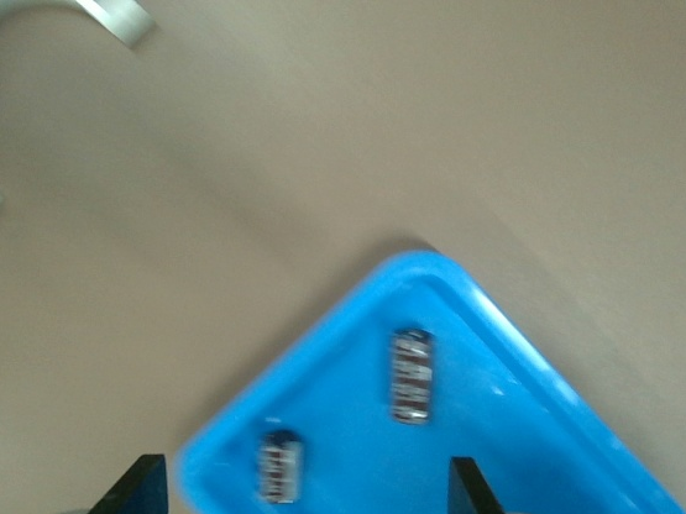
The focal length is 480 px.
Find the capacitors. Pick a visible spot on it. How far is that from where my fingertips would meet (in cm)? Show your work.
Where the fingertips would meet: at (307, 482), depth: about 16.4 cm
Capacitors: at (282, 465), depth: about 34.3 cm
Forward = object depth - fingertip depth = 34.3 - 16.4 = 17.9 cm
Right of the fingertips: about -2.9 cm
Down from the fingertips: about 5.5 cm
Total distance = sqrt(forward^2 + right^2 + down^2) = sqrt(17.9^2 + (-2.9)^2 + 5.5^2) = 18.9 cm
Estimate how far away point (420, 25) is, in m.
0.306
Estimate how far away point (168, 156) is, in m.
0.335
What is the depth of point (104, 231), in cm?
35.0
